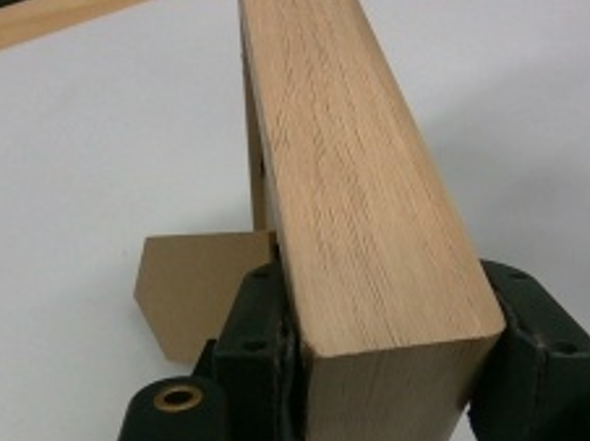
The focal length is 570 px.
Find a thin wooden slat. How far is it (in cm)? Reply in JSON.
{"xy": [398, 314], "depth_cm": 6.8}
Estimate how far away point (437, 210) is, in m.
0.080
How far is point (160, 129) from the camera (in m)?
0.294
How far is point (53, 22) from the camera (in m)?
0.397
